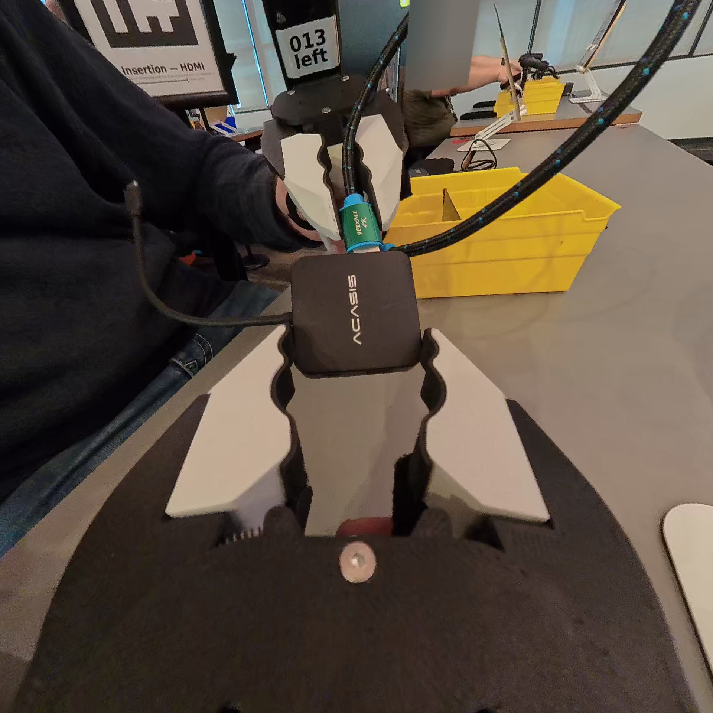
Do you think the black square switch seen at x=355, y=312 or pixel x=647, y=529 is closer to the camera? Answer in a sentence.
I'd say the black square switch seen at x=355, y=312.
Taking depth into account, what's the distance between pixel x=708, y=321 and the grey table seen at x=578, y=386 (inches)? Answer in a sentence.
I get 7.4 inches.
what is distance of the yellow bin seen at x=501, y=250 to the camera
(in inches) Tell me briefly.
About 13.5 inches from the camera.
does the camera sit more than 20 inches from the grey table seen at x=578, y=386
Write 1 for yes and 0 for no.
0
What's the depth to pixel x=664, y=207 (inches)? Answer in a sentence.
I'd say 21.8 inches.
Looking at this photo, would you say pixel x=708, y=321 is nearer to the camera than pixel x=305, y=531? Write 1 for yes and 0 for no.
0
